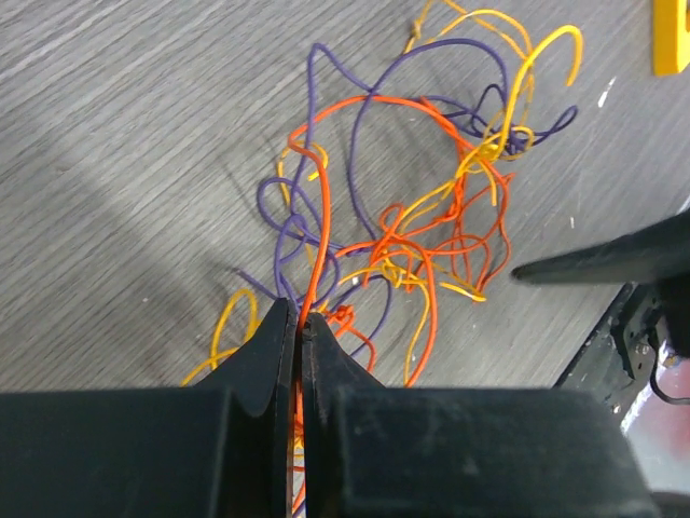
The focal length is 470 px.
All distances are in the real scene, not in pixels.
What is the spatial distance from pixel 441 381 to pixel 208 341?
0.15 m

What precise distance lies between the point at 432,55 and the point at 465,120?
0.04m

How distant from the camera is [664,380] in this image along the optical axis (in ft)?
1.54

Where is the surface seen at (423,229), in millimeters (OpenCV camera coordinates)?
(39, -15, 243)

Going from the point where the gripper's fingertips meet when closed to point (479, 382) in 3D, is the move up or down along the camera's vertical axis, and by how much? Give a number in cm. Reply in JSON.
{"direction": "down", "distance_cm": 5.8}

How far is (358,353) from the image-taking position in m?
0.23

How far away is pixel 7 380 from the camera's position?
0.14m

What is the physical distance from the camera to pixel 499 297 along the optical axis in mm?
293

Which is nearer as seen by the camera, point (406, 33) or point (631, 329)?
point (406, 33)

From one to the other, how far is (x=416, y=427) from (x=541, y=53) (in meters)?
0.30

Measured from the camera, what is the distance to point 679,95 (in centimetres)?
39.5

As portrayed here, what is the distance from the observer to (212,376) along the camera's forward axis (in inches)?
3.40

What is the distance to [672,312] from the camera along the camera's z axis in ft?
0.73

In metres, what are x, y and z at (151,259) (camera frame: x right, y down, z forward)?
(-0.070, 0.000, 0.162)

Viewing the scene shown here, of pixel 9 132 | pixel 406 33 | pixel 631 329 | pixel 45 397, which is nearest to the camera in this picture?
pixel 45 397

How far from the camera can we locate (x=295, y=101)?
188 mm

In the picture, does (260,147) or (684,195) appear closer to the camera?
(260,147)

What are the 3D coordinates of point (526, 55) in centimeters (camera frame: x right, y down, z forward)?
(10.1, -11.4, 26.8)

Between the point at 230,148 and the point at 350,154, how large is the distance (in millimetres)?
57

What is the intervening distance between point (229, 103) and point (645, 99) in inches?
13.10

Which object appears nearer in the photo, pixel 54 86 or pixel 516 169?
pixel 54 86

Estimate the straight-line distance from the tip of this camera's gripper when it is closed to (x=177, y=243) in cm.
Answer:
5.6

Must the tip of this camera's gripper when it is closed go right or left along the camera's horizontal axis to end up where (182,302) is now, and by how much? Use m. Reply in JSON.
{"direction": "left", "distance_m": 0.046}

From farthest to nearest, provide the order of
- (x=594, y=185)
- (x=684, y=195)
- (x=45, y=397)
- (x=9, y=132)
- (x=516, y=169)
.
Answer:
(x=684, y=195)
(x=594, y=185)
(x=516, y=169)
(x=9, y=132)
(x=45, y=397)

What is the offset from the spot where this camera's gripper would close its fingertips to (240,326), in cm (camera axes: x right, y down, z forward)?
(-2.8, 0.9, 4.0)

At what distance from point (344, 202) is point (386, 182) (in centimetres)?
2.6

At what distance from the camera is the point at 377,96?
0.21 m
